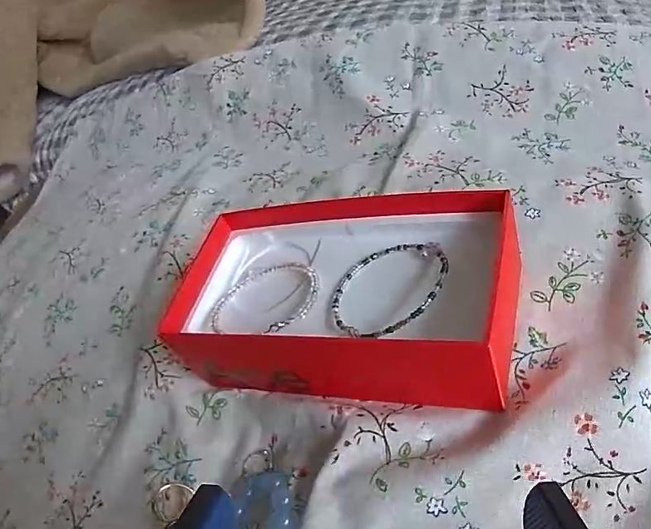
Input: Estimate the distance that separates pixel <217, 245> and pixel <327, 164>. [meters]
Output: ~0.155 m
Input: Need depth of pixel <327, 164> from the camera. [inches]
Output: ~17.1 in
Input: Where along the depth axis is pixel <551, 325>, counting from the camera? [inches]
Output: ~9.8 in
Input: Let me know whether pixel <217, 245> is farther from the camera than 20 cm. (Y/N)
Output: Y
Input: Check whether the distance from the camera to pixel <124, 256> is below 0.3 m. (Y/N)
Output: N
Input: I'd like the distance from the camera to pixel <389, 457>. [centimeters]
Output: ~22.3 cm
